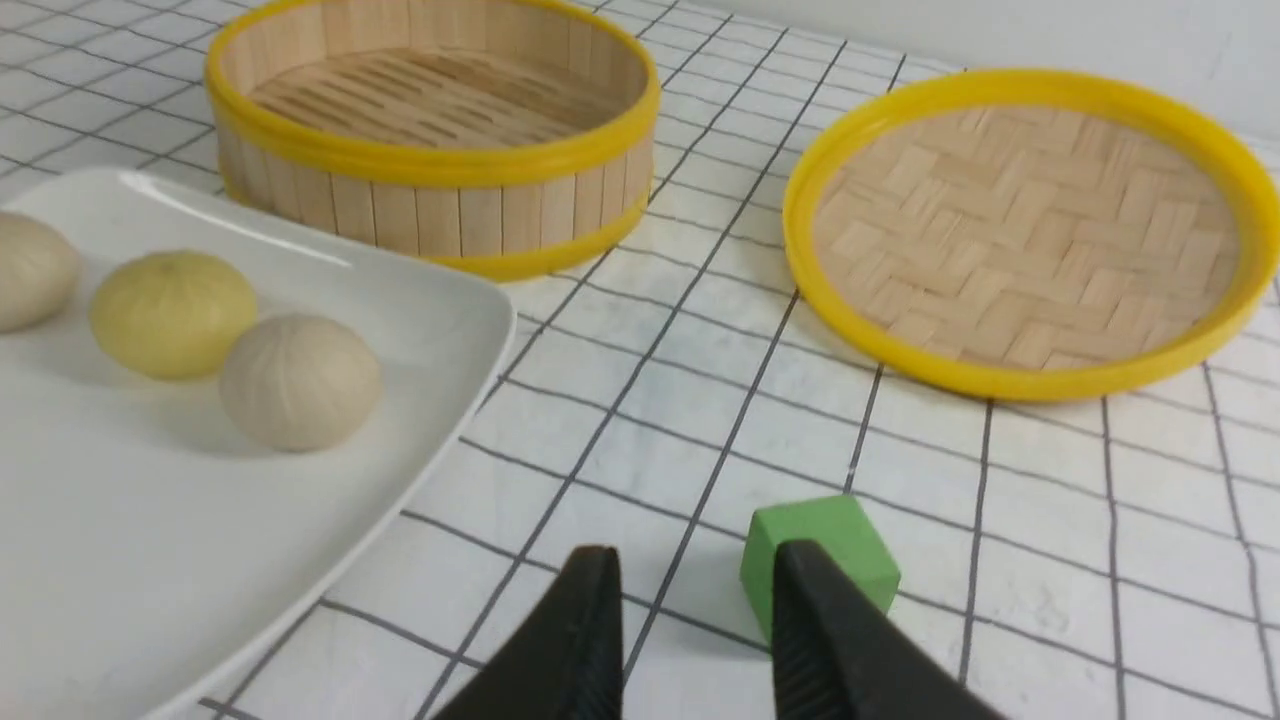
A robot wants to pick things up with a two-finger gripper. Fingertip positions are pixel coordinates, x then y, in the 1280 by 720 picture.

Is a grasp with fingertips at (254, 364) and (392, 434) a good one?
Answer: Yes

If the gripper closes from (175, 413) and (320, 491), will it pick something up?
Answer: No

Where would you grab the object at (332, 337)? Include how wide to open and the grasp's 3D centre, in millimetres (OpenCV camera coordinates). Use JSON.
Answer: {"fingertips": [[167, 422], [428, 385]], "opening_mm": 88, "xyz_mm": [-128, 9, 328]}

